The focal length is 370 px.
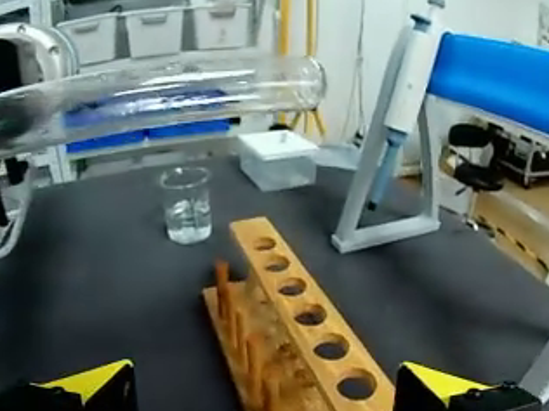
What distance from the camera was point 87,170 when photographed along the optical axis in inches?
77.27

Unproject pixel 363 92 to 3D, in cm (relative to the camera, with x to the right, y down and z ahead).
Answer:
(68.3, -87.5, 267.5)

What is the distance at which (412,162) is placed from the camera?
9.799 feet

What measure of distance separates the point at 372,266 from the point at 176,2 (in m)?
2.036

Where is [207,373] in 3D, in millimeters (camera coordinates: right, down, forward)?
(-55, 138, 277)

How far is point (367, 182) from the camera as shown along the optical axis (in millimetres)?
411

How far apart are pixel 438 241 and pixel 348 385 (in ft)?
0.896

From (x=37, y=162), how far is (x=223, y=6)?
1.212 meters

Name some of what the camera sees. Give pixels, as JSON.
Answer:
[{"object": "small clear glass beaker", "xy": [185, 202]}, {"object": "clear glass test tube", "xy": [141, 99]}]

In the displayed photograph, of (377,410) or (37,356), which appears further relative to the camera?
(37,356)

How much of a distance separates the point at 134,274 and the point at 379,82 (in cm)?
269.6

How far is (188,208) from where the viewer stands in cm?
43.9

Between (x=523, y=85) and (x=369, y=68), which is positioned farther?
(x=369, y=68)

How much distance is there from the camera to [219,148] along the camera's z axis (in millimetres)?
2242

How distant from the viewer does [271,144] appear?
2.042 feet

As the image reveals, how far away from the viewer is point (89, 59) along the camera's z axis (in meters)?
1.491

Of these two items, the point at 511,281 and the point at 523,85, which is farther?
the point at 511,281

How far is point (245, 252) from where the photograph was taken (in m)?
0.291
